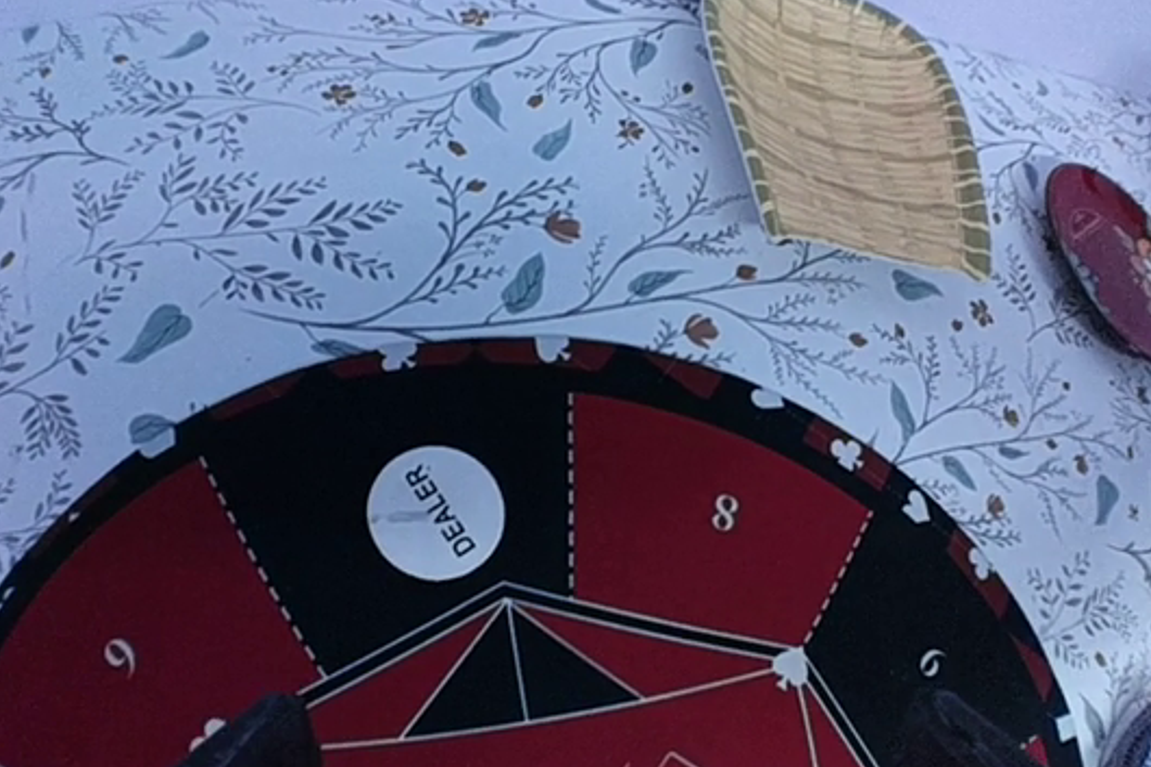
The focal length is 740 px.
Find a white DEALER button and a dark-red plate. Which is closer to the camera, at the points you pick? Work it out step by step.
White DEALER button: at (437, 516), depth: about 24.5 cm
Dark-red plate: at (1121, 261), depth: about 41.9 cm
Comparison: 24.5 < 41.9
Closer: white DEALER button
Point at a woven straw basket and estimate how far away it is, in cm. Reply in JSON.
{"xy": [848, 122], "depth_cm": 39.2}
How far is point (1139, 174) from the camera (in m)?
0.501
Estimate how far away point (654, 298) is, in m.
0.311
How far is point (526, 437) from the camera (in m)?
0.267
